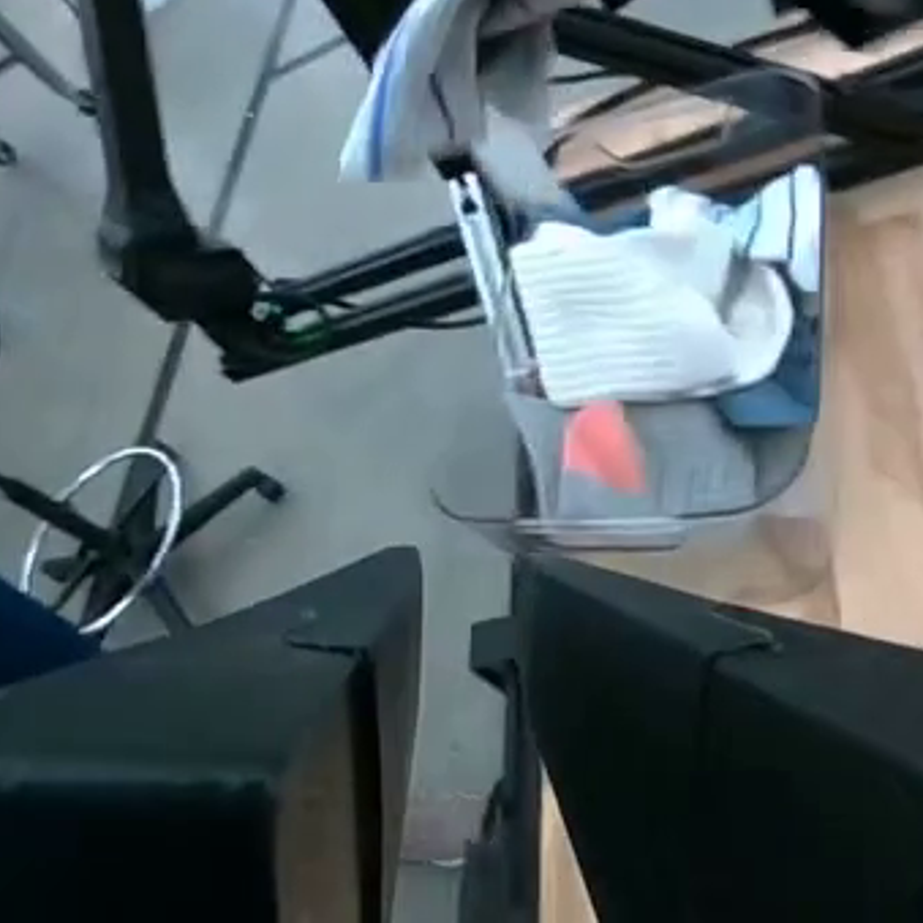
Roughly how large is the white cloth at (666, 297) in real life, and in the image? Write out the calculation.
Real size ≈ 12.4 cm
Opposite edges: (530, 334), (775, 268)
Size in the image = √((775 − 530)² + (334 − 268)²) = 254 px
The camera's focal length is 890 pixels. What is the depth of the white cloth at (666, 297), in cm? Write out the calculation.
Depth = focal length × real size ÷ size in the image = 890 × 12.4 ÷ 254 = 43.4 cm
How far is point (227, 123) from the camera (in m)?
3.26
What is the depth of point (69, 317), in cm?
311.3
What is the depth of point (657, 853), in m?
0.07
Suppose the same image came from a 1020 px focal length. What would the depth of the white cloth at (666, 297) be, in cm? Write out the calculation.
Depth = focal length × real size ÷ size in the image = 1020 × 12.4 ÷ 254 = 49.8 cm
